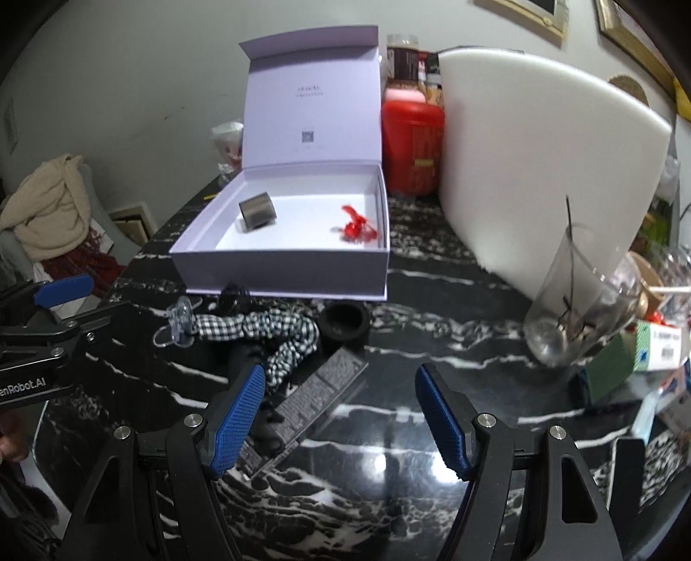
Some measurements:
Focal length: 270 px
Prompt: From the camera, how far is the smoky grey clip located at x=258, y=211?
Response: 32.8 cm

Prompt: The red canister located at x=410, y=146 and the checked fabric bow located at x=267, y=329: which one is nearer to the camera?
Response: the checked fabric bow

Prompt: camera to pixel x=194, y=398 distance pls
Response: 18.8 cm

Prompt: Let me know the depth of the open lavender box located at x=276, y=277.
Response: 24.8 cm

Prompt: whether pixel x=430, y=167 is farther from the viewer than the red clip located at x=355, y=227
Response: yes

